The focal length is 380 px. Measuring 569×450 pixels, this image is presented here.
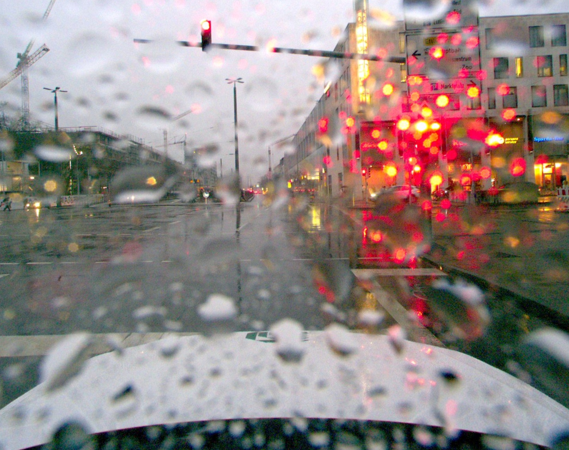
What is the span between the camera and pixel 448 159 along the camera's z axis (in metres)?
44.9

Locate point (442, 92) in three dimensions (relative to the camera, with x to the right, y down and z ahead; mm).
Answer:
(4389, -3657, 10407)

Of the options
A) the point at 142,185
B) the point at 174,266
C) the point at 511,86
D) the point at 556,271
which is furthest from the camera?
the point at 142,185

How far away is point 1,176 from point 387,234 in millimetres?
67212

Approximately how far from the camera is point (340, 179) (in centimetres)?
5639

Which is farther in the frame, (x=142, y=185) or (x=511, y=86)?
(x=142, y=185)

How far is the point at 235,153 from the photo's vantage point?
45104mm

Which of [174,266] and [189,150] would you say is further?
[189,150]

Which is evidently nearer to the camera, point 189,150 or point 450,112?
point 189,150

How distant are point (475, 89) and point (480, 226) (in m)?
4.57

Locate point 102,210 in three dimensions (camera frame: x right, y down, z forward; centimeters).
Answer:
(-2012, -161, 4108)

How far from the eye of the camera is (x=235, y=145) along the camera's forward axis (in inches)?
1770

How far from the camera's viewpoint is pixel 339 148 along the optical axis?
52215 millimetres

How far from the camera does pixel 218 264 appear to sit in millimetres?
7657

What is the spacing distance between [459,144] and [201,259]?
4411 centimetres

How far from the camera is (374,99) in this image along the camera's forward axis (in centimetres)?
1084

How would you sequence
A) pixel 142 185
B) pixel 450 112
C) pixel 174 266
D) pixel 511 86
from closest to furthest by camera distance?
pixel 174 266
pixel 511 86
pixel 450 112
pixel 142 185

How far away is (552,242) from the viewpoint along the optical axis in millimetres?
9012

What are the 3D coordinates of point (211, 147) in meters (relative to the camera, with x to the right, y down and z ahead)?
(-7.64, -8.04, 38.75)

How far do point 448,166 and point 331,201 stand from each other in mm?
17434

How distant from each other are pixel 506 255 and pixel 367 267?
9.87ft

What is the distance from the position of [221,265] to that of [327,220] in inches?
1973

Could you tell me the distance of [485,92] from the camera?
10.3 m
